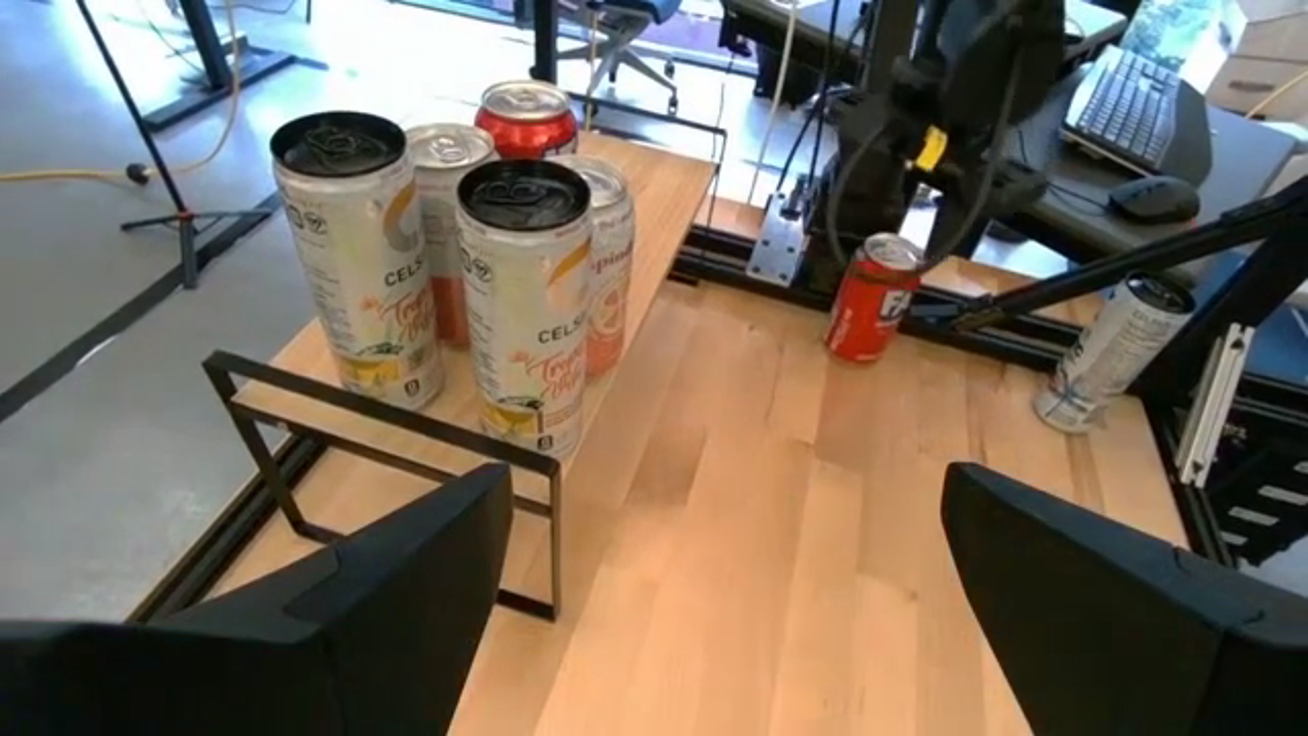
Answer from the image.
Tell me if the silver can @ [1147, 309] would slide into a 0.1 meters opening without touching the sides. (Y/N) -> Y
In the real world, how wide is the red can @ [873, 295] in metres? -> 0.063 meters, roughly.
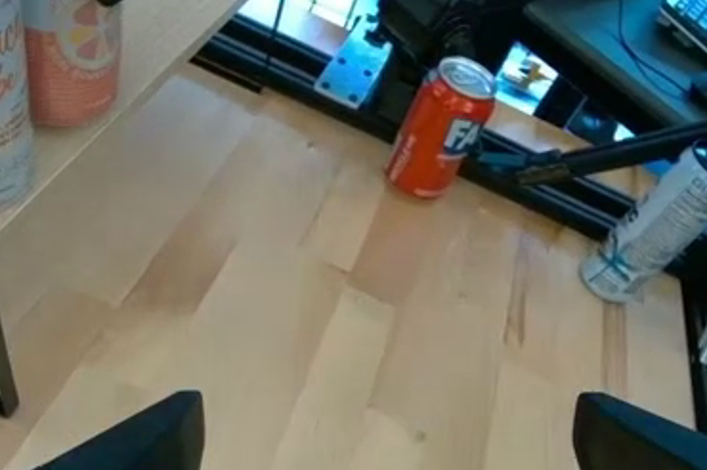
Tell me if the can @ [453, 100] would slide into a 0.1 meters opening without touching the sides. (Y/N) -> Y
